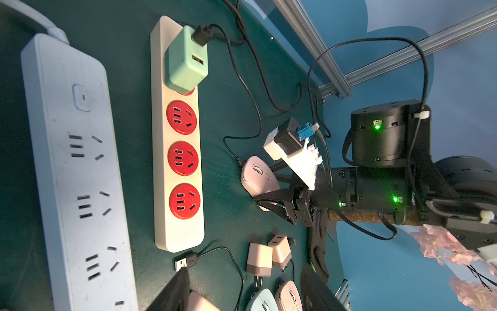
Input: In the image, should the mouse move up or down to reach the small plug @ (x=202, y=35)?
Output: up
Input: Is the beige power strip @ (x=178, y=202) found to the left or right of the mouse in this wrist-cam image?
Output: left
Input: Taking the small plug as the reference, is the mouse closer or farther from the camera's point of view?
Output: farther
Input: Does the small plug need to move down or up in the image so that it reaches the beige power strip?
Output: down
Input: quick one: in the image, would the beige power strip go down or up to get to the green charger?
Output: up
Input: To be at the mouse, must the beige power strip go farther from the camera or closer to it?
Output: farther
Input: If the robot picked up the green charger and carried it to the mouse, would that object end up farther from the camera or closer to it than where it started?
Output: farther
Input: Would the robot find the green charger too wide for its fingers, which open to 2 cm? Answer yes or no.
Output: yes
